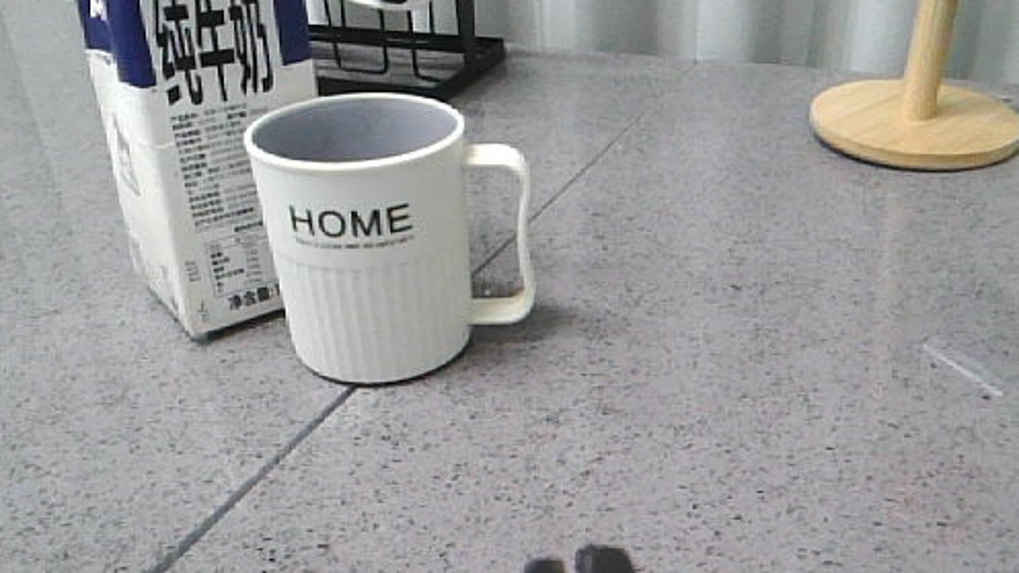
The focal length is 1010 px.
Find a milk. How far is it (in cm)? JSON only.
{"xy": [194, 111], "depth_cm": 39.0}
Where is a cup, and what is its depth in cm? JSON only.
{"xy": [368, 237], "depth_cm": 37.2}
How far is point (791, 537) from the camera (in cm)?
33.1
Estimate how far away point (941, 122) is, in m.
0.62
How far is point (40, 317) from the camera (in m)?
0.46
